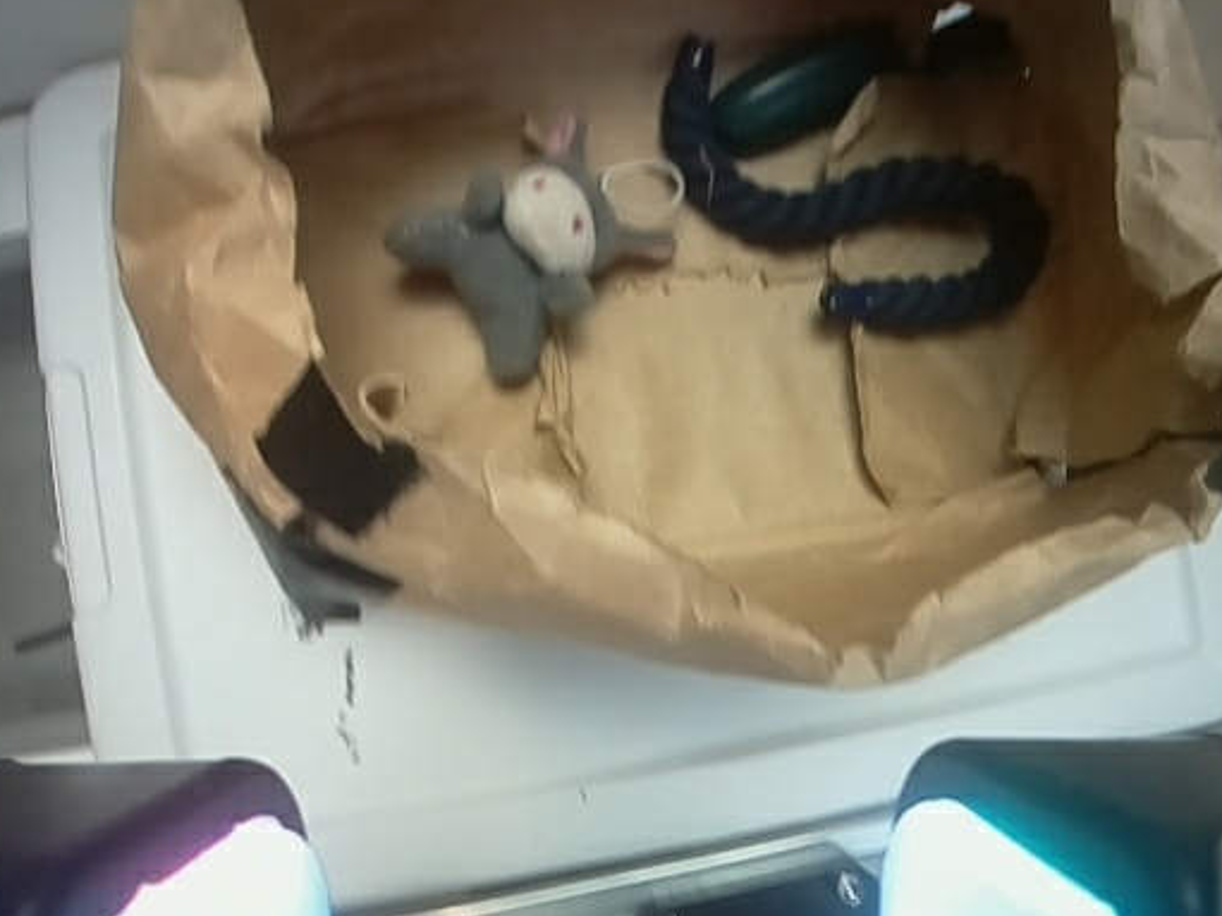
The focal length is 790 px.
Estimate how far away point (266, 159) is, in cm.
15.6
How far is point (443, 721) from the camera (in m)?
0.258
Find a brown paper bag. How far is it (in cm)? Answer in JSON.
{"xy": [728, 484], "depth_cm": 27.0}
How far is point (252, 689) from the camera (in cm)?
25.6
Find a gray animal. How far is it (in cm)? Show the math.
Position in the image: (527, 240)
Opposite edges: (477, 176), (584, 307)
Size in pixels = sqrt((584 - 477)^2 + (307 - 176)^2) = 169 px
Actual size ≈ 4.9 cm
Distance from the camera = focal length * actual size / size in pixels = 790 * 4.9 / 169 = 22.9 cm
